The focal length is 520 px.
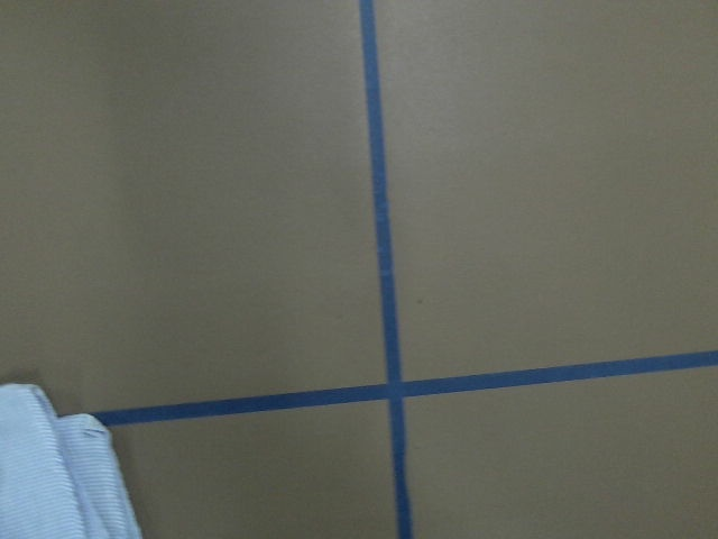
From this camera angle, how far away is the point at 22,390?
33.5 centimetres

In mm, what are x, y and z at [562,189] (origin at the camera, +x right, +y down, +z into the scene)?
(139, -54, 358)

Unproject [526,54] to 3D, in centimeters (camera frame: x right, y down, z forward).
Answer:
(11.7, -15.1, 36.6)

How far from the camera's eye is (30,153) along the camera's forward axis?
13.84 inches

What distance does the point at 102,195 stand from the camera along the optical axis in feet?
1.148

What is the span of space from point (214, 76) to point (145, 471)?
0.267 m

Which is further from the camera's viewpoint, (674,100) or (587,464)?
(674,100)

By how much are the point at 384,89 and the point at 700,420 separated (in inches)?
12.21

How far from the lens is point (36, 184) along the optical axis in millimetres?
350

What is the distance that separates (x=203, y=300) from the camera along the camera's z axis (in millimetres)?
344

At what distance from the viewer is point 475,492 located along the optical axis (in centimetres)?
33.8

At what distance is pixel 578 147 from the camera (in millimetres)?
361

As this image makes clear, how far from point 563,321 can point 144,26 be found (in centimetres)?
35.5

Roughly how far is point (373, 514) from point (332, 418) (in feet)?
0.218

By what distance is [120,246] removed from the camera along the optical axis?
1.138 ft

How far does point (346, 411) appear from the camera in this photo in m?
0.340

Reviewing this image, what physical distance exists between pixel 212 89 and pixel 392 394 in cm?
24.2

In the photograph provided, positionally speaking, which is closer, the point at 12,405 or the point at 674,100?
the point at 12,405

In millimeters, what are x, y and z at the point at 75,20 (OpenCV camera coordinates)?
(-199, -173, 362)

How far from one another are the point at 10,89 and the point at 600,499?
1.586 ft
